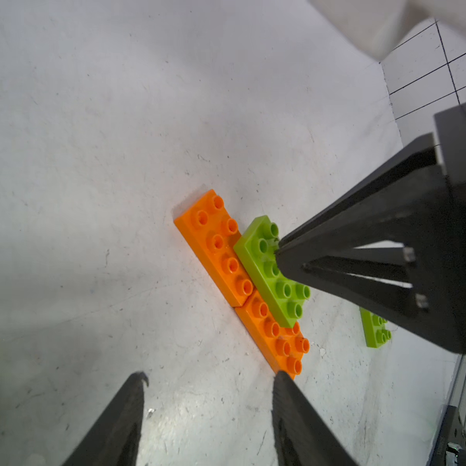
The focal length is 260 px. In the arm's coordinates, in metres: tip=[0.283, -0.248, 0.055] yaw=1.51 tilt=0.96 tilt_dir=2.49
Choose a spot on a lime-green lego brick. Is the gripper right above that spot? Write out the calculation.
Lime-green lego brick: pixel (285, 293)
Where the gripper would land: (144, 365)
Error right in the picture ~ 0.082 m
Error up in the picture ~ 0.033 m
Picture right, in the arm's axes = (cos(yaw), sin(yaw)) = (cos(1.51), sin(1.51)) = (0.061, 0.998)
Picture up, in the arm's axes = (-sin(yaw), cos(yaw)) = (-0.998, 0.061)
Move = error right * picture right + error up * picture up = 0.082 * (0.061, 0.998) + 0.033 * (-0.998, 0.061) = (-0.028, 0.084) m
Target = tip + move = (0.283, -0.248) + (-0.028, 0.084) = (0.255, -0.164) m
Length of the move = sqrt((-0.028)**2 + 0.084**2) = 0.089 m
Lined up (within 0.02 m)? 0.089 >= 0.02, so no
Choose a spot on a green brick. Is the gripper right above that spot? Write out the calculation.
Green brick: pixel (378, 335)
Where the gripper would land: (144, 365)
Error right in the picture ~ 0.252 m
Error up in the picture ~ 0.001 m
Picture right, in the arm's axes = (cos(yaw), sin(yaw)) = (cos(1.51), sin(1.51)) = (0.061, 0.998)
Picture up, in the arm's axes = (-sin(yaw), cos(yaw)) = (-0.998, 0.061)
Move = error right * picture right + error up * picture up = 0.252 * (0.061, 0.998) + 0.001 * (-0.998, 0.061) = (0.014, 0.252) m
Target = tip + move = (0.283, -0.248) + (0.014, 0.252) = (0.297, 0.004) m
Length of the move = sqrt(0.014**2 + 0.252**2) = 0.252 m
Lined up (within 0.02 m)? 0.252 >= 0.02, so no
